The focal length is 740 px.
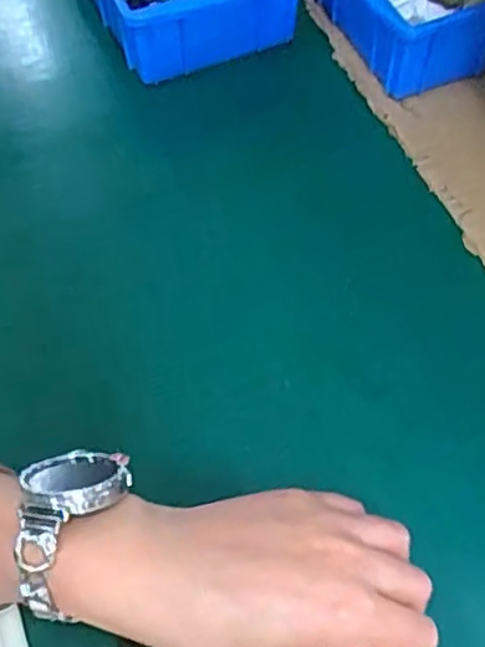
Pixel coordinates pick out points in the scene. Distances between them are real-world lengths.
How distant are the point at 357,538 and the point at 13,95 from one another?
0.40 m

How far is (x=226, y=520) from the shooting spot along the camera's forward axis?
1.019 feet

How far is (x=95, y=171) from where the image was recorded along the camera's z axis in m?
0.50

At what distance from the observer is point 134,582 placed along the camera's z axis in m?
0.28

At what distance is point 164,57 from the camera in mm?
520

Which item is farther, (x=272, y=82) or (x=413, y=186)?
(x=272, y=82)

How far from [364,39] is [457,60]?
0.219ft

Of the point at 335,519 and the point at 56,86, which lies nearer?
the point at 335,519

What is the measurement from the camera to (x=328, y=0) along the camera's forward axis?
1.812 ft

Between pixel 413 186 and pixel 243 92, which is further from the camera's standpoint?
pixel 243 92

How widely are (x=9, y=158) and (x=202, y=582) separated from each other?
0.33 meters

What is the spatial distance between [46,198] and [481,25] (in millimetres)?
310

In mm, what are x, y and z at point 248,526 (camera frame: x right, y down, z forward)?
(3, 85, 306)

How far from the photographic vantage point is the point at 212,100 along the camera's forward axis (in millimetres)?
534

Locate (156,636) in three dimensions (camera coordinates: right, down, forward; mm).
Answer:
(-33, 121, 283)

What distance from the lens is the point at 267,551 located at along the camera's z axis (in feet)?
0.97

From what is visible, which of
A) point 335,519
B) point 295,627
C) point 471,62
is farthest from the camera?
point 471,62

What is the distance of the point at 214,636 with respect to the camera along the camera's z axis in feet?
0.92

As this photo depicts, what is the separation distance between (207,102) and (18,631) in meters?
0.36

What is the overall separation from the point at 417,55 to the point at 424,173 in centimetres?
7.7

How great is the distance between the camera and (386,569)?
314 millimetres

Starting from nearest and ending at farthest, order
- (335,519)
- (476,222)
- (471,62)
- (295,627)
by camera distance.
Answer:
1. (295,627)
2. (335,519)
3. (476,222)
4. (471,62)

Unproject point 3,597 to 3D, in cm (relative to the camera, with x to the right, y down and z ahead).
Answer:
(-10.5, 12.1, 32.9)
